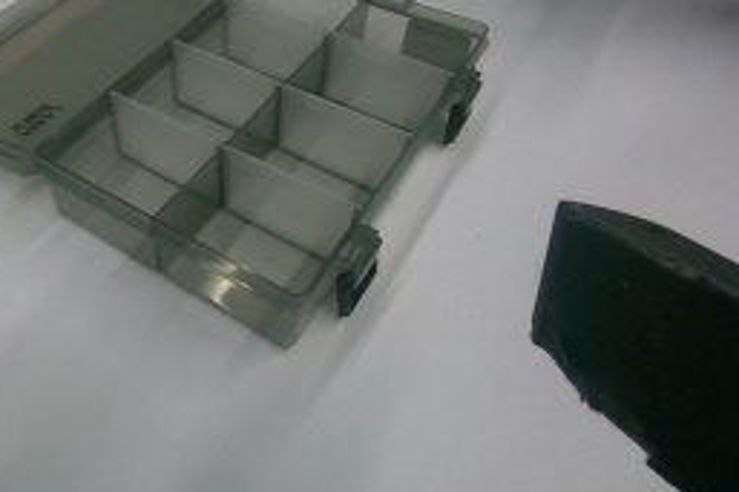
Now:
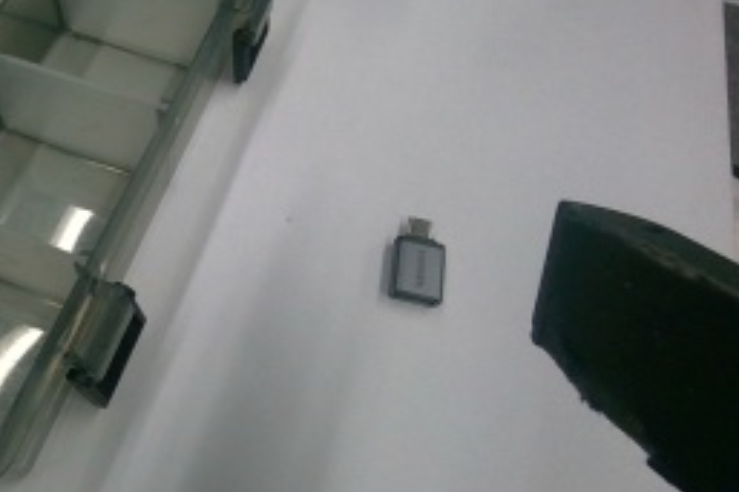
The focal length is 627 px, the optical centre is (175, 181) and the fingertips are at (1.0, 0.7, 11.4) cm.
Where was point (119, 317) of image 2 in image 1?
[370, 255]
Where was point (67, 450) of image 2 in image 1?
[317, 339]
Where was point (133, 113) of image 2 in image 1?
[386, 138]
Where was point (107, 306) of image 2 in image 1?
[367, 243]
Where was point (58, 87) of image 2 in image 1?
[336, 118]
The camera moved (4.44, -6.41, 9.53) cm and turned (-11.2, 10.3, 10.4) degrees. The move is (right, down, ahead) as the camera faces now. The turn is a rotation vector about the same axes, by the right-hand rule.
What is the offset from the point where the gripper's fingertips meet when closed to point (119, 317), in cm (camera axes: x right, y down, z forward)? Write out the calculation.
Same point in image 1: (370, 255)
Lens distortion: small
With the camera's turn undone = (370, 255) rotated by (11.2, -10.3, -10.4) degrees = (251, 107)
Shift in y = 107 - 317 = -210 px
Pixels from centre = 107 - 181 = -74 px
Depth = (focal length * move down - pixels from centre * move ahead) / shift = (627 * (-6.41) - (-74) * 9.53) / (-210) = (-4019.07 - (-705.22)) / (-210) = -3313.85 / (-210) = 15.8 cm
Right of the camera = (x - centre x) * depth / focal length = (119 - 175) * 15.8 / 627 = -1.4 cm
Down from the camera = (y - centre y) * depth / focal length = (317 - 181) * 15.8 / 627 = 3.4 cm
From the fingertips = (right, down, depth) - fingertips = (-1.4, 3.4, 15.8) - (1.0, 0.7, 11.4) = (-2.4, 2.7, 4.4) cm
Would closing now pinch that exact spot? no
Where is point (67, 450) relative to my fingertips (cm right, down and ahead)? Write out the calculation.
Same point in image 1: (317, 339)
Lens distortion: small
With the camera's turn undone = (317, 339) rotated by (11.2, -10.3, -10.4) degrees = (214, 195)
Shift in y = 195 - 450 = -255 px
Pixels from centre = 195 - 181 = 14 px
Depth = (focal length * move down - pixels from centre * move ahead) / shift = (627 * (-6.41) - 14 * 9.53) / (-255) = (-4019.07 - 133.42) / (-255) = -4152.49 / (-255) = 16.3 cm
Right of the camera = (x - centre x) * depth / focal length = (67 - 175) * 16.3 / 627 = -2.8 cm
Down from the camera = (y - centre y) * depth / focal length = (450 - 181) * 16.3 / 627 = 7.0 cm
From the fingertips = (right, down, depth) - fingertips = (-2.8, 7.0, 16.3) - (1.0, 0.7, 11.4) = (-3.8, 6.3, 4.9) cm
Would closing now pinch that exact spot? no
